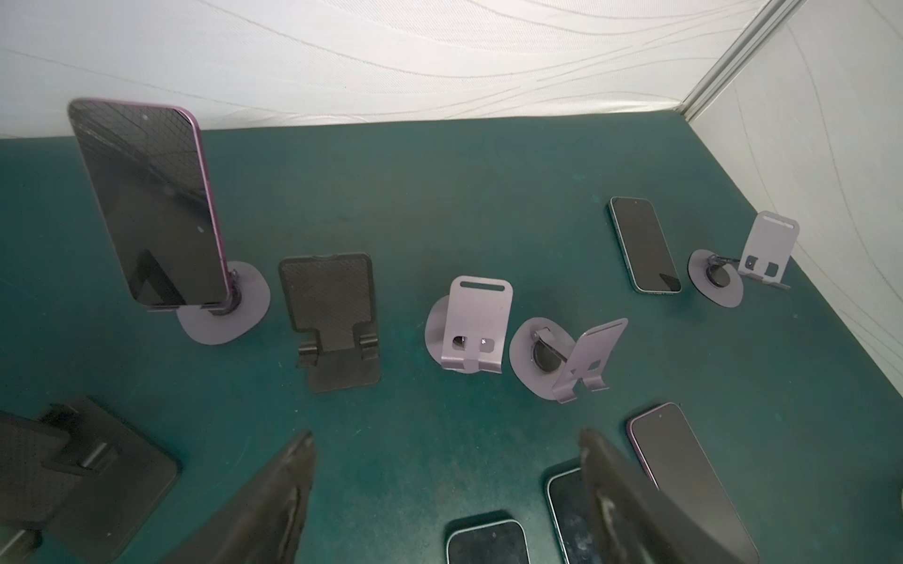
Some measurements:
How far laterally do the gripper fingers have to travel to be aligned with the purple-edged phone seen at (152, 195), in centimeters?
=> Left 21.1 cm
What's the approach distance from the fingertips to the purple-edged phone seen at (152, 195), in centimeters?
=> 17.0 cm
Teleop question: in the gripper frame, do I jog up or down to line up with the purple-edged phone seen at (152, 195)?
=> Up
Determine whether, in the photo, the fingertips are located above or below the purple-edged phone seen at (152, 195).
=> Below
